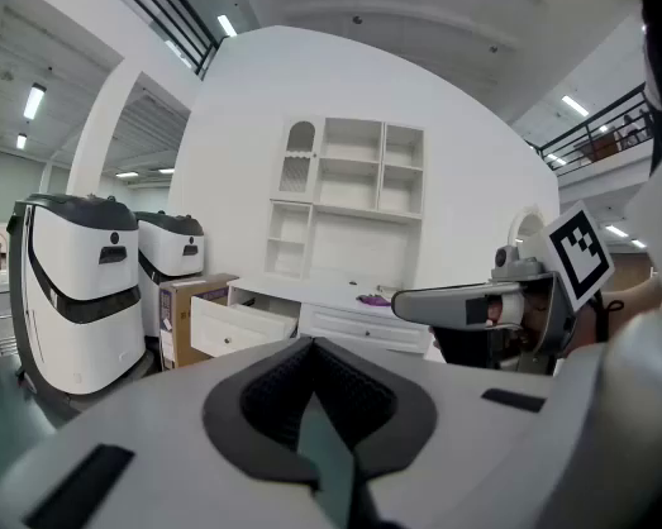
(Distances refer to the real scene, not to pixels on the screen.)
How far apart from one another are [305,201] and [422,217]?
2.374 ft

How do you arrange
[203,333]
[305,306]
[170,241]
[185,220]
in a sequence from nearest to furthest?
[203,333] < [305,306] < [170,241] < [185,220]

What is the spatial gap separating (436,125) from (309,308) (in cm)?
169.5

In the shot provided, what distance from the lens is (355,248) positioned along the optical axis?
4.534ft

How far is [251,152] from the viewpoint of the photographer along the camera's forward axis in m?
1.37

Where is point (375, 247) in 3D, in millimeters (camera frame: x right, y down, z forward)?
(322, -121, 1371)

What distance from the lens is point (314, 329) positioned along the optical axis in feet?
2.73

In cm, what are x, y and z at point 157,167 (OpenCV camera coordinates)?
(-391.4, -215.5, 297.6)

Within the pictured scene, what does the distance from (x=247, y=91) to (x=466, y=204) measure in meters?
2.24

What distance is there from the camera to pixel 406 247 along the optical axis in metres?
1.33

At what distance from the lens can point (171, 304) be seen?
789mm

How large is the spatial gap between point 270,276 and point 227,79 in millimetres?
2217

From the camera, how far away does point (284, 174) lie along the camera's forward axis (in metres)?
1.13

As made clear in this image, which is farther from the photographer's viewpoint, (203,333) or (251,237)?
(251,237)

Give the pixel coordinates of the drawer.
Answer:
(238,323)

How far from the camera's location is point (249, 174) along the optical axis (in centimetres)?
138.4

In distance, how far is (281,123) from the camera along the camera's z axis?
1333 mm

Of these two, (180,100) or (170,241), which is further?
(180,100)
